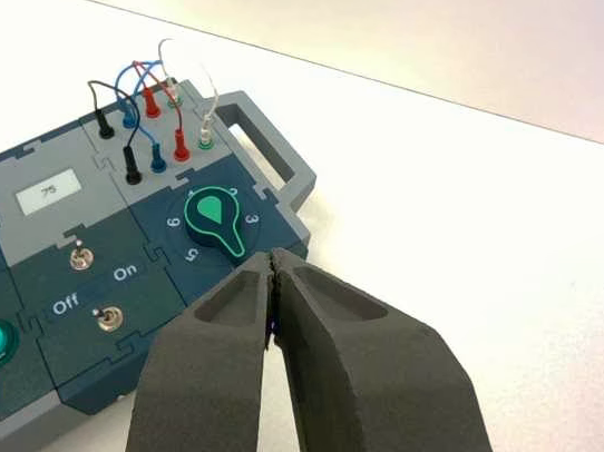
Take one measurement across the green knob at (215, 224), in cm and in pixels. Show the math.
Actual span: about 4.1 cm
Edges: (187, 228), (242, 221)
Span in pixels = sqrt((242 - 187)^2 + (228 - 221)^2) = 55 px
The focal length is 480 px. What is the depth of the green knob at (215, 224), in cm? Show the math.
Depth = focal length * actual span / span in pixels = 480 * 4.1 / 55 = 35.8 cm
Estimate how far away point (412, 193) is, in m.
0.477
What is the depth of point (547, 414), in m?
0.368
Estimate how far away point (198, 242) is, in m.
0.359
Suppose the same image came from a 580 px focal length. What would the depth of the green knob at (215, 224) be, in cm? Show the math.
Depth = focal length * actual span / span in pixels = 580 * 4.1 / 55 = 43.2 cm
